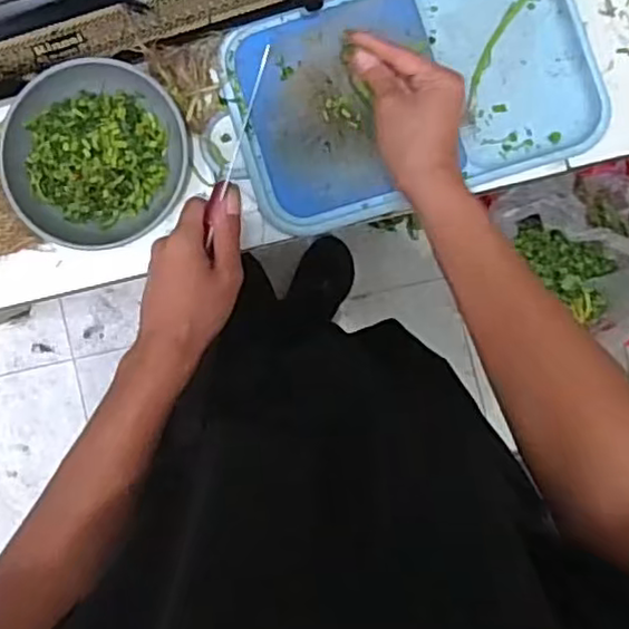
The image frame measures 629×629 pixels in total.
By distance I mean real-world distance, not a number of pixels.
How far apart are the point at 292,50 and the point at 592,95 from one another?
0.842 ft

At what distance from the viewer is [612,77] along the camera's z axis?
0.65 m

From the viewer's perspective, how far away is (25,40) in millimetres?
525

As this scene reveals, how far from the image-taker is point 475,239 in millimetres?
514

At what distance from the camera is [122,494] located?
0.47 meters

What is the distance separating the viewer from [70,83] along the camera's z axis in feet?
1.92

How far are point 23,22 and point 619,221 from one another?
902 millimetres

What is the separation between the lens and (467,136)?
63.4 cm

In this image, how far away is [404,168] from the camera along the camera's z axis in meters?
0.54

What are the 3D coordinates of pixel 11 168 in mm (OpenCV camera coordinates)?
(-256, -122, 558)

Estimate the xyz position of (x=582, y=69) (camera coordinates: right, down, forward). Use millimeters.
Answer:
(225, -214, 633)

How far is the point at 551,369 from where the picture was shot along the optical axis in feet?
1.57

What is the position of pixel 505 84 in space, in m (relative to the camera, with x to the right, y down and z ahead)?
(0.164, -0.206, 0.638)

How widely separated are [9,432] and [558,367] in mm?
1259

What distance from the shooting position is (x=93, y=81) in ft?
1.93
